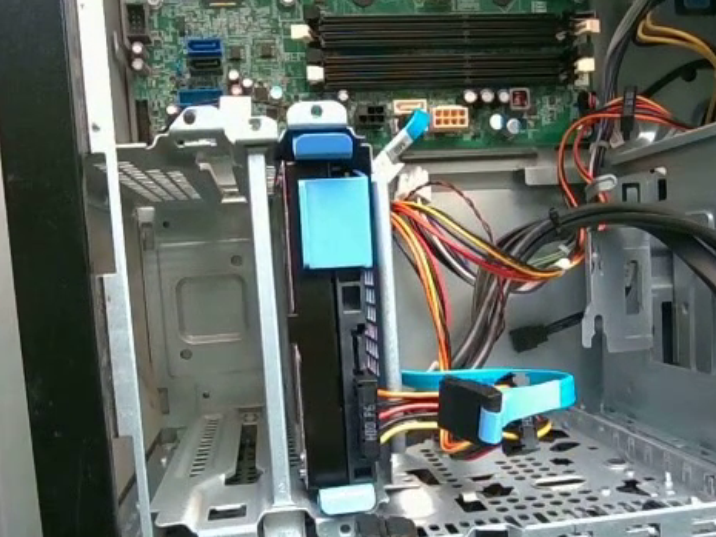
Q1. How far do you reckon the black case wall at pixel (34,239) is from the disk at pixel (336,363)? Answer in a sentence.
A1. The direct distance between the black case wall at pixel (34,239) and the disk at pixel (336,363) works out to 8.9 cm.

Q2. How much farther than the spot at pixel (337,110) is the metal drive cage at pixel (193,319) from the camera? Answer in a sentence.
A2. The difference in camera distance, the metal drive cage at pixel (193,319) minus the spot at pixel (337,110), is 14.4 cm.

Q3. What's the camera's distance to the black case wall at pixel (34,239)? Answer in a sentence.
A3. By my estimate, the black case wall at pixel (34,239) is 15.0 cm from the camera.

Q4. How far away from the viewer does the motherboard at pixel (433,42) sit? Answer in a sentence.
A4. The z-distance from the camera to the motherboard at pixel (433,42) is 32.1 cm.

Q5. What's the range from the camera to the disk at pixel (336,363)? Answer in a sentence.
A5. In this image, the depth of the disk at pixel (336,363) is roughly 18.3 cm.

